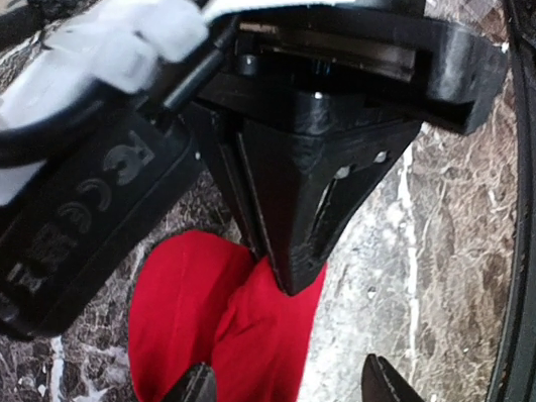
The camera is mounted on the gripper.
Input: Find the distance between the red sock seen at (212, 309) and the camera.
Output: 13.4 cm
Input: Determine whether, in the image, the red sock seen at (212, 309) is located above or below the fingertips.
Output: above
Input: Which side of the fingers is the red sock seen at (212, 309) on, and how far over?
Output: left: 3.0 cm
